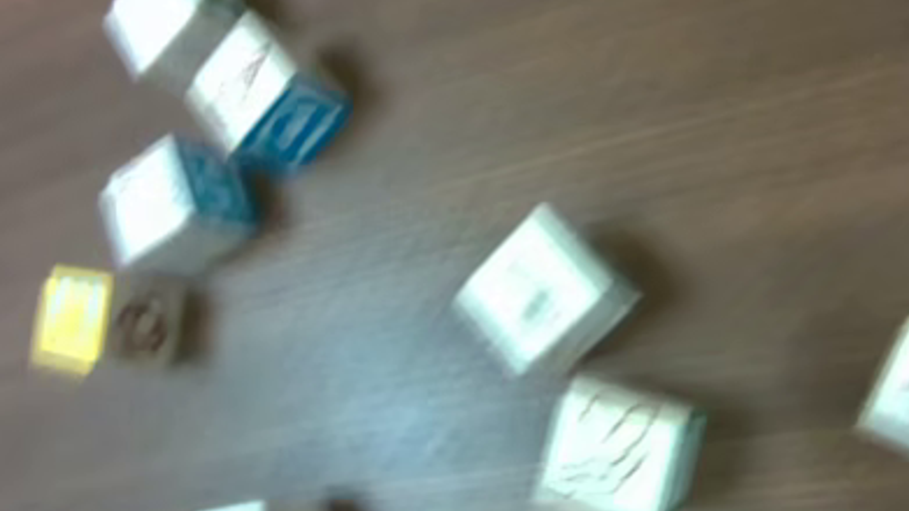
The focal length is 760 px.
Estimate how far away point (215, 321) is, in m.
0.27
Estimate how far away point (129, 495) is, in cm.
27.4
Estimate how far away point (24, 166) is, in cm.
30.9
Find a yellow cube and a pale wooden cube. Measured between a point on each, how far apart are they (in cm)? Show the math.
Yellow cube: at (77, 289), depth ≈ 24.9 cm
Pale wooden cube: at (175, 196), depth ≈ 23.9 cm
Gap across the image ≈ 4.8 cm
Depth gap = 24.9 − 23.9 = 1.0 cm
Distance = √(gap across the image² + depth gap²) = √(4.8² + 1.0²) = 4.9 cm
